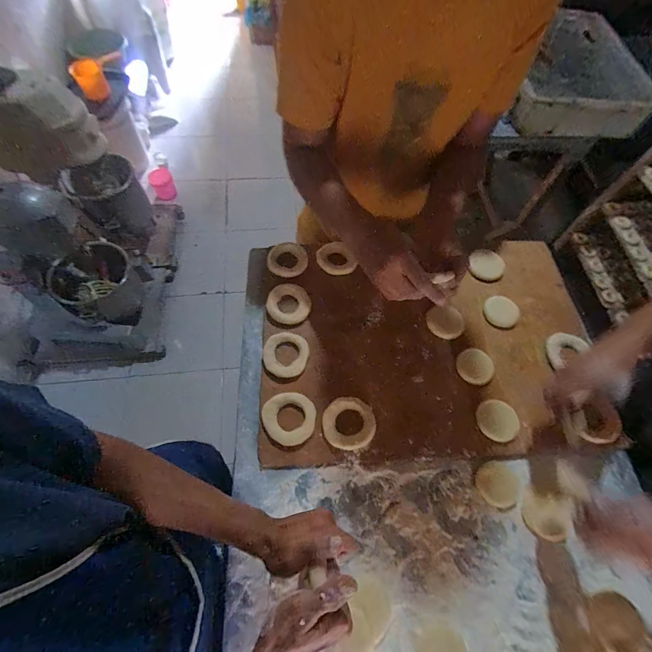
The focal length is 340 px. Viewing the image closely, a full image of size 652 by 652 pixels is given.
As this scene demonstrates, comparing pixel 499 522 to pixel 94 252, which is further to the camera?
pixel 94 252

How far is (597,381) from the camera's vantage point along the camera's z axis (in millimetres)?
476

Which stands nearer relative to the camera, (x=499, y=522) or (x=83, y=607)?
(x=83, y=607)

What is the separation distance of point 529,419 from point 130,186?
194.2 cm

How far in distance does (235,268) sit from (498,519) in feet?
4.899

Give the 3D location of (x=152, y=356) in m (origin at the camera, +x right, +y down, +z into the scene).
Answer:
(-0.822, 0.146, 1.606)

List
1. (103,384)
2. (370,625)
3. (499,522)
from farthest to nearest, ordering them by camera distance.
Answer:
(103,384) > (499,522) > (370,625)

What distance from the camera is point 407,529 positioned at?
0.490 meters

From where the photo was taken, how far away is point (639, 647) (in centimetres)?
43.5

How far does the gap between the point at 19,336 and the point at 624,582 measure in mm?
1986

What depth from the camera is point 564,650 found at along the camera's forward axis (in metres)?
0.434

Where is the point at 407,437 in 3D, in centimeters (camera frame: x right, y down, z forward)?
(12.9, 17.7, 53.9)

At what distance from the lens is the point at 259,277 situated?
0.657 metres

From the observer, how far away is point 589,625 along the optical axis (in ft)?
1.464

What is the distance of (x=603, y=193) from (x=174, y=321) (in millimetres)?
2093

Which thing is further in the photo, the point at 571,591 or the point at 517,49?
the point at 517,49

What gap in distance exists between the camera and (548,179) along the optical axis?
1.524 metres

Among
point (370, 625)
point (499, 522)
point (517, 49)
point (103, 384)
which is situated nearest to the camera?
point (370, 625)

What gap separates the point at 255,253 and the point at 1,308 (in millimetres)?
1328

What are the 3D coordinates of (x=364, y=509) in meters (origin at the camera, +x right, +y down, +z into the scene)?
(0.057, 0.271, 0.501)

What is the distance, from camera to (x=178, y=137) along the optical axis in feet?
7.998

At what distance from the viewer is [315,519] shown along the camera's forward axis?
1.272 feet

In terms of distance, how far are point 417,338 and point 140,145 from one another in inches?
95.03
